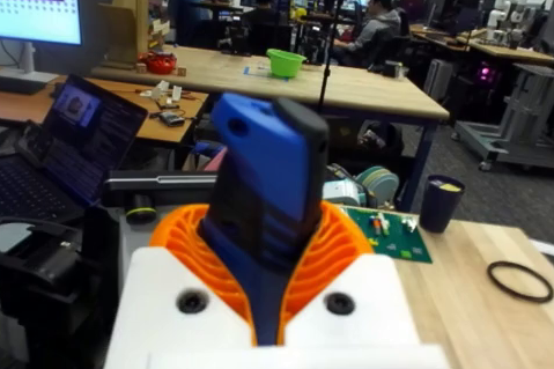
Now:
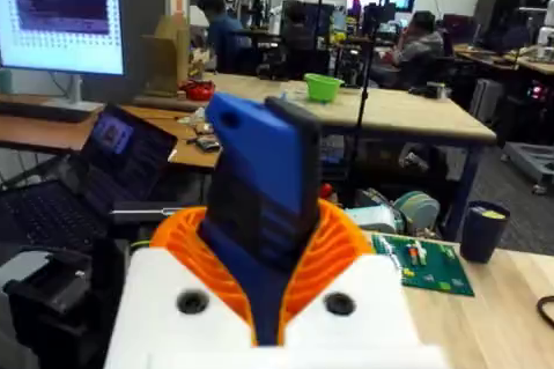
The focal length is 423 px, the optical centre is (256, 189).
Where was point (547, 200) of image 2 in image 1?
[492, 176]
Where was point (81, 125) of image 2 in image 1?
[36, 97]
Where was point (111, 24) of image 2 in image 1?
out of view
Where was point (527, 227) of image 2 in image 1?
[474, 200]
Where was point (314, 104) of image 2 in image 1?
[276, 80]
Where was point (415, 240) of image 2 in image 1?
[378, 212]
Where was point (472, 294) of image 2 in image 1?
[430, 261]
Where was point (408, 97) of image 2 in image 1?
[368, 76]
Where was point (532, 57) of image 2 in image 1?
[482, 39]
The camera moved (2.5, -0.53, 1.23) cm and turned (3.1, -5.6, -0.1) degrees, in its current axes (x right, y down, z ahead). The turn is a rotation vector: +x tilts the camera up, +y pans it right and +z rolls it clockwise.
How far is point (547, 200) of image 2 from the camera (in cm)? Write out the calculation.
Match in image 1: (492, 176)
Lens distortion: small
Without the rotation = (492, 176) rotated by (-3.1, 5.6, 0.1) degrees = (549, 199)
Parallax in x = 549 - 547 = 2 px, too small to triangulate
Estimated depth ≈ 305.8 cm
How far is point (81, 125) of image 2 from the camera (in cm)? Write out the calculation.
Match in image 1: (36, 97)
Lens distortion: small
Without the rotation = (36, 97) rotated by (-3.1, 5.6, 0.1) degrees = (88, 124)
Parallax in x = 88 - 81 = 7 px, too small to triangulate
Estimated depth ≈ 170.7 cm
